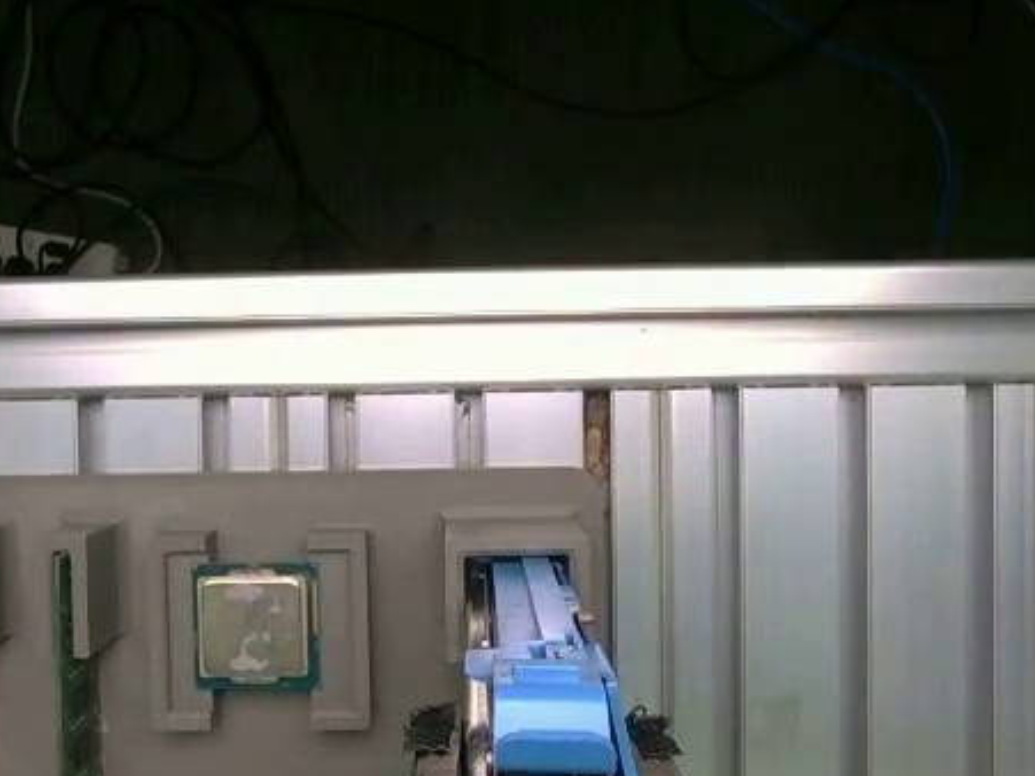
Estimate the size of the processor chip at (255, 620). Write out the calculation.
Real size ≈ 3.6 cm
Edge pixels: (255, 565), (255, 687)
Size in pixels = 687 - 565 = 122 px
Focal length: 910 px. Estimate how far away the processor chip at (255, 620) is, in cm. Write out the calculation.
Depth = focal length · real size / size in pixels = 910 · 3.6 / 122 = 26.9 cm
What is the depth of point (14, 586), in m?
0.274
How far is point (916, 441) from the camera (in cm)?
28.1
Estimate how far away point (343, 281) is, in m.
0.283
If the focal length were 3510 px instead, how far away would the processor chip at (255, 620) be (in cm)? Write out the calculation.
Depth = focal length · real size / size in pixels = 3510 · 3.6 / 122 = 103.6 cm
